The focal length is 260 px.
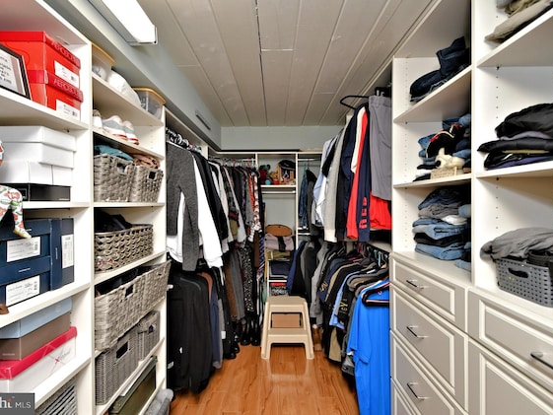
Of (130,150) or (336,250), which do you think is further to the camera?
(336,250)

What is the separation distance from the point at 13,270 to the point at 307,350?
6.71ft

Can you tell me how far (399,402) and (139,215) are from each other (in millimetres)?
1677

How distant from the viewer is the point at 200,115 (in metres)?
2.25

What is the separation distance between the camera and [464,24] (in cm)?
108

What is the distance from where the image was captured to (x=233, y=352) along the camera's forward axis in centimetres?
224

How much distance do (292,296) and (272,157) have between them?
165 centimetres

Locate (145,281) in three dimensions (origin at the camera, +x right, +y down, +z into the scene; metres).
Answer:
(-0.63, 0.36, 1.28)

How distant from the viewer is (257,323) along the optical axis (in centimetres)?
262

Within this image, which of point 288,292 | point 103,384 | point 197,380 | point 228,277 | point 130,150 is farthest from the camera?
point 288,292

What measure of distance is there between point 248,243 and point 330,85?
166cm

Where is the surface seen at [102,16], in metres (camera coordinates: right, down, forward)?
(-0.66, -0.73, 1.02)

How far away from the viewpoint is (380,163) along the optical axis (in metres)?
1.49

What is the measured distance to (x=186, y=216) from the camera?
1.54 metres

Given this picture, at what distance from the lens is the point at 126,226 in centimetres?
131

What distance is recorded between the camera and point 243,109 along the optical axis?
2595mm

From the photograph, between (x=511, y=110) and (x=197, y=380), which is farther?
(x=197, y=380)

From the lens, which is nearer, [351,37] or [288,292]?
[351,37]

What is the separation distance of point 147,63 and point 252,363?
2.22m

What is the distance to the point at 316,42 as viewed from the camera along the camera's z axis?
1.48m

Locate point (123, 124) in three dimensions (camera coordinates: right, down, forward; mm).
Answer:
(-706, -384, 1237)

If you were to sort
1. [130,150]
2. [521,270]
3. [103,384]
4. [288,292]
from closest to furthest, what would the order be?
[521,270]
[103,384]
[130,150]
[288,292]

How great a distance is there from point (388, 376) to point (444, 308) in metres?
0.73
